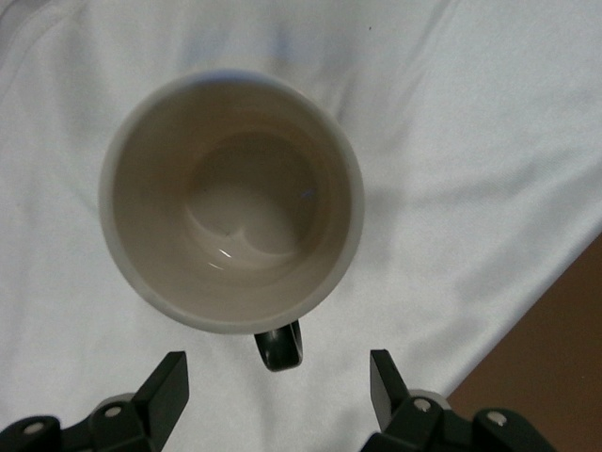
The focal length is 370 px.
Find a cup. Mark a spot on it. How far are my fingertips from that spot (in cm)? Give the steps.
Where the fingertips would meet: at (279, 360), depth ≈ 16.4 cm
Cup: at (230, 200), depth ≈ 21.1 cm
Ahead = object depth − fingertip depth = 21.1 − 16.4 = 4.7 cm
Right of the fingertips ≈ -3.1 cm
Down from the fingertips ≈ -7.6 cm
Straight-line distance = √(ahead² + right² + down²) = √(4.7² + (-3.1)² + (-7.6)²) = 9.5 cm
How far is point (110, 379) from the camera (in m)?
0.221
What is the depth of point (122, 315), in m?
0.217
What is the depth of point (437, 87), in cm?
20.9
